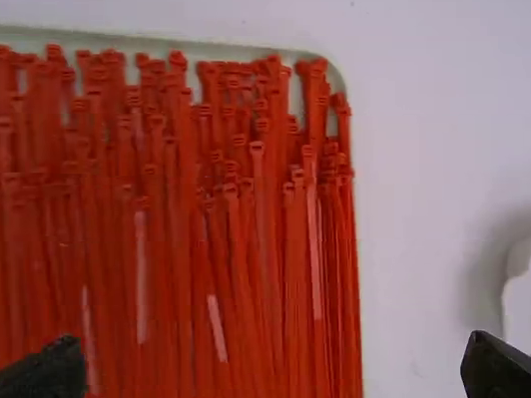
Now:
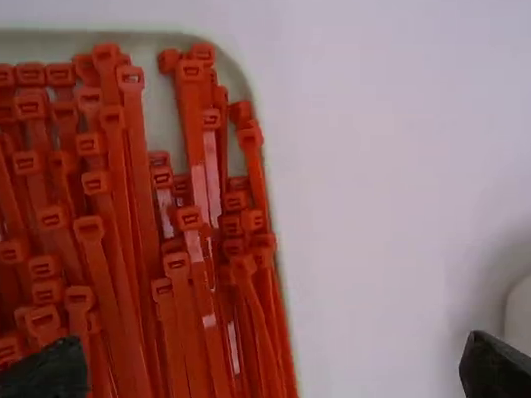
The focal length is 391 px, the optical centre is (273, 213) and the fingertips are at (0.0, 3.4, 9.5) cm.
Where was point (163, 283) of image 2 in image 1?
[290, 185]
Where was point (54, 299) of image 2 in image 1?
[235, 182]
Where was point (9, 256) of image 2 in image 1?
[215, 157]
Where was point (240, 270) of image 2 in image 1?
[332, 184]
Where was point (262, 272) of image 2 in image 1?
[345, 187]
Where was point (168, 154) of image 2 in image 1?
[296, 117]
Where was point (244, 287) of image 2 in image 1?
[333, 195]
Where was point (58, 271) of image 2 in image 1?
[239, 168]
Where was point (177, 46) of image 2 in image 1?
[306, 59]
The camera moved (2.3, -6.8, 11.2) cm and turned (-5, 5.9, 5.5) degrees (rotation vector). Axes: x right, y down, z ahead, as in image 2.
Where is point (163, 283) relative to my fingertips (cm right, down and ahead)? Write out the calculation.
Match in image 1: (290, 185)
Lens distortion: small
Without the rotation = (290, 185) rotated by (5, -5.9, -5.5) degrees = (245, 151)
Shift in y = 151 - 283 = -132 px
Pixels from centre = 151 - 213 = -62 px
Depth = (focal length × move down - pixels from centre × move ahead) / shift = (391 × (-6.8) - (-62) × 11.2) / (-132) = (-2658.8 - (-694.4)) / (-132) = -1964.4 / (-132) = 14.9 cm
Right of the camera = (x - centre x) × depth / focal length = (163 - 273) × 14.9 / 391 = -4.2 cm
Down from the camera = (y - centre y) × depth / focal length = (283 - 213) × 14.9 / 391 = 2.7 cm
Offset = (right, down, depth) - fingertips = (-4.2, 2.7, 14.9) - (0.0, 3.4, 9.5) = (-4.2, -0.7, 5.4) cm
Between the fingers? no
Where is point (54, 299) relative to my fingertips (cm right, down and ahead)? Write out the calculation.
Match in image 1: (235, 182)
Lens distortion: small
Without the rotation = (235, 182) rotated by (5, -5.9, -5.5) degrees = (189, 152)
Shift in y = 152 - 299 = -147 px
Pixels from centre = 152 - 213 = -61 px
Depth = (focal length × move down - pixels from centre × move ahead) / shift = (391 × (-6.8) - (-61) × 11.2) / (-147) = (-2658.8 - (-683.2)) / (-147) = -1975.6 / (-147) = 13.4 cm
Right of the camera = (x - centre x) × depth / focal length = (54 - 273) × 13.4 / 391 = -7.5 cm
Down from the camera = (y - centre y) × depth / focal length = (299 - 213) × 13.4 / 391 = 2.9 cm
Offset = (right, down, depth) - fingertips = (-7.5, 2.9, 13.4) - (0.0, 3.4, 9.5) = (-7.5, -0.5, 3.9) cm
Between the fingers? no
